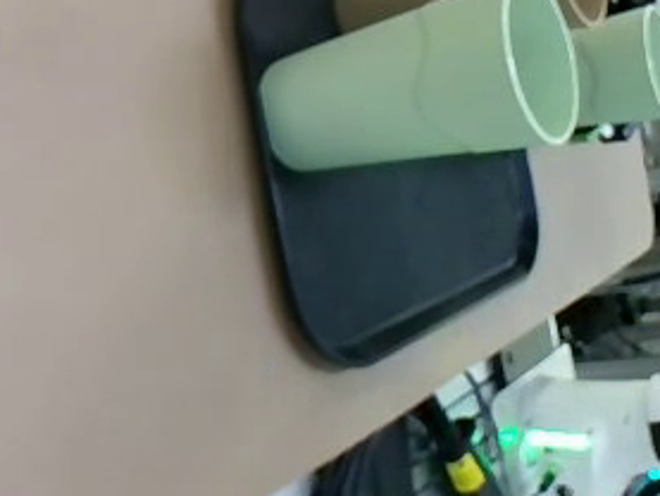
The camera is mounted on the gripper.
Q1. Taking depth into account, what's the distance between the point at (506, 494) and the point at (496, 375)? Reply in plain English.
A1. The Euclidean distance from the point at (506, 494) to the point at (496, 375) measures 5.5 in.

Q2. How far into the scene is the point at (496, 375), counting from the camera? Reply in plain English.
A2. The photo places the point at (496, 375) at a depth of 38.7 in.

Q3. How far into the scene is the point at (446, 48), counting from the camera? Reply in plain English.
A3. As far as I can tell, the point at (446, 48) is 15.4 in from the camera.

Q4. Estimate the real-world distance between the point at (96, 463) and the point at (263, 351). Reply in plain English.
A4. The point at (263, 351) lies at a distance from the point at (96, 463) of about 4.9 in.

